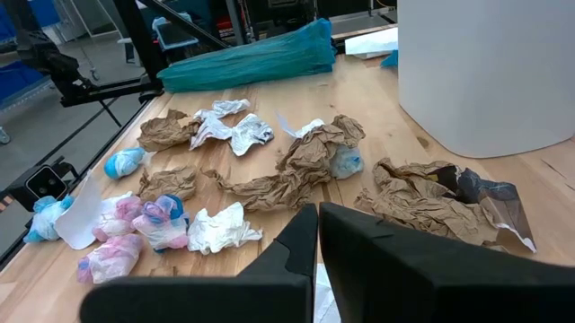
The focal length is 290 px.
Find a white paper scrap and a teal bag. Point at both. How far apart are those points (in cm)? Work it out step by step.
White paper scrap: pixel (218, 231), depth ~ 28.5 cm
Teal bag: pixel (294, 54), depth ~ 58.9 cm
Offset across the image ~ 30.0 cm
Depth offset = 58.9 - 28.5 = 30.4 cm
Straight-line distance = sqrt(offset across the image**2 + depth offset**2) = sqrt(30.0**2 + 30.4**2) = 42.7 cm
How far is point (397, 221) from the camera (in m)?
0.24
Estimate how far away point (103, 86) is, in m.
0.81
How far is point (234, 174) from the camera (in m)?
0.39
